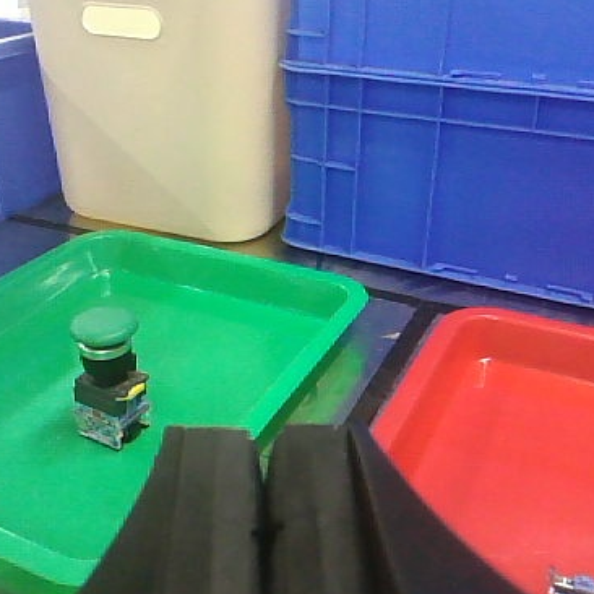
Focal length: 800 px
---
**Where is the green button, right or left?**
left

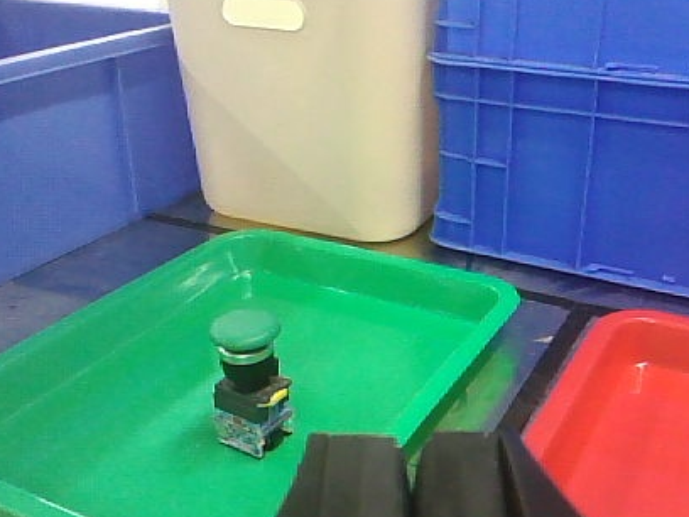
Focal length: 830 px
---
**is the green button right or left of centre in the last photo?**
left

